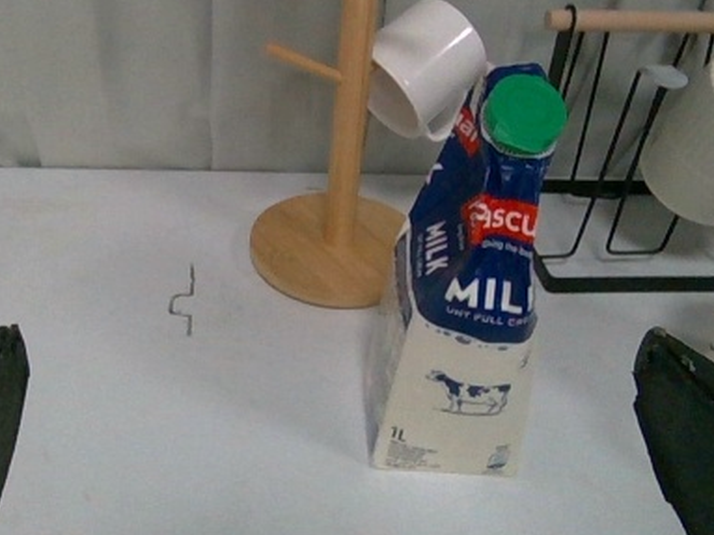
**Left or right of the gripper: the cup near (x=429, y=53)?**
right

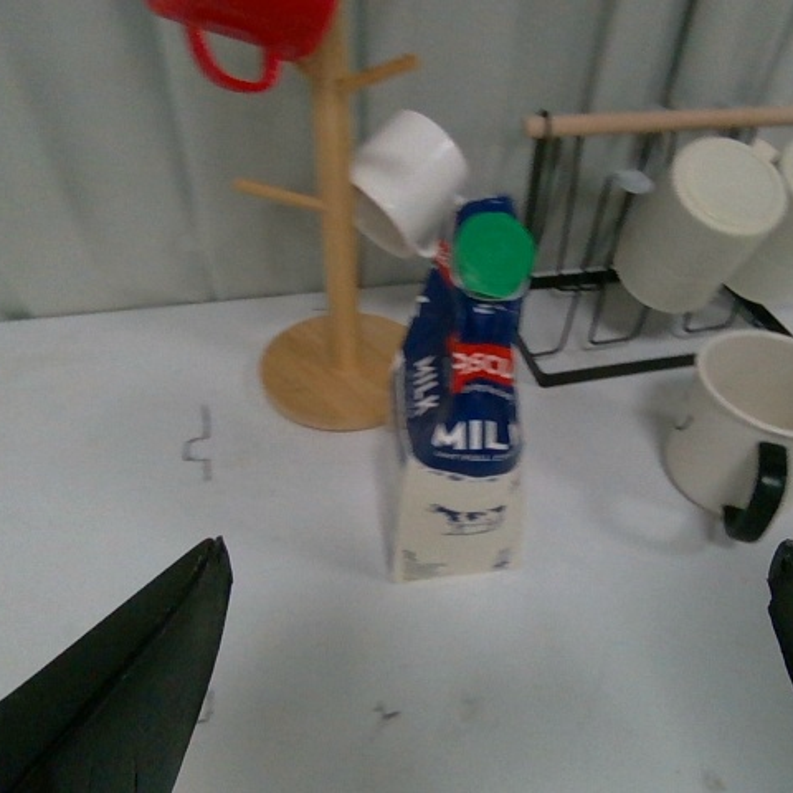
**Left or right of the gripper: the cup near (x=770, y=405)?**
right

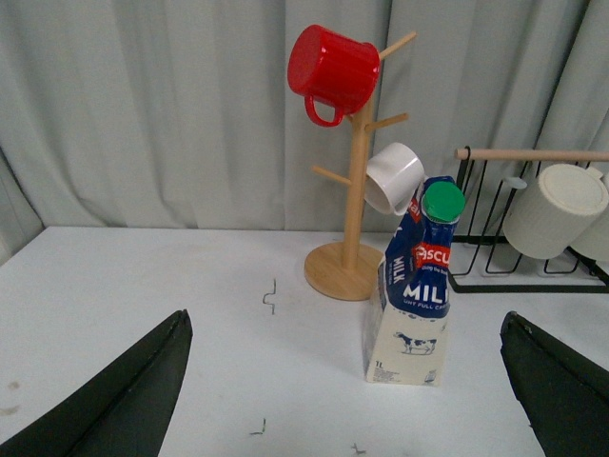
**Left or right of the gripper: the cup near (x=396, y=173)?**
right

